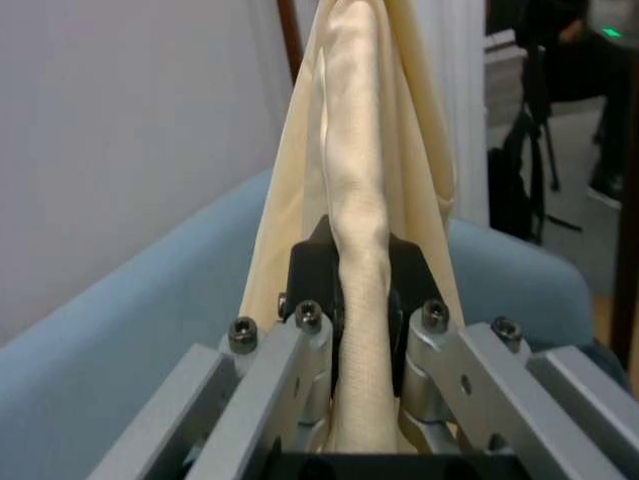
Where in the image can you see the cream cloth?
(356, 178)

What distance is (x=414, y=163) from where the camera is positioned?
0.168 meters

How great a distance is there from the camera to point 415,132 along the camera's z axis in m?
0.168

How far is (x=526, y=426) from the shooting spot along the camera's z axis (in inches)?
2.40

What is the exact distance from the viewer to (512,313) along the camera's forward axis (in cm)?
63.2

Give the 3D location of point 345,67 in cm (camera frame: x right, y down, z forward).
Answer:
(1.1, -5.4, 13.6)

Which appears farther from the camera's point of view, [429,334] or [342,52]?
[342,52]

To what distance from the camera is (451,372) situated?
0.271ft

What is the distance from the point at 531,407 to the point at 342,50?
11.7 cm

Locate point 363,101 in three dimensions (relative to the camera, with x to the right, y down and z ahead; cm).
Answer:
(1.8, -4.1, 13.1)

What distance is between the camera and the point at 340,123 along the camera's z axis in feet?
0.429

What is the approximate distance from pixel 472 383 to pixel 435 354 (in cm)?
1.4

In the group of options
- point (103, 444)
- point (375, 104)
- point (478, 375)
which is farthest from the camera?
point (103, 444)

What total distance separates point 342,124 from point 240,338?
0.249 ft

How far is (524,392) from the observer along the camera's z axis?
66mm

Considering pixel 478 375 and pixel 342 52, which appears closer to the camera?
pixel 478 375

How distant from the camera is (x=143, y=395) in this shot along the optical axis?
1.635 feet

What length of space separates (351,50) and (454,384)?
0.342 feet
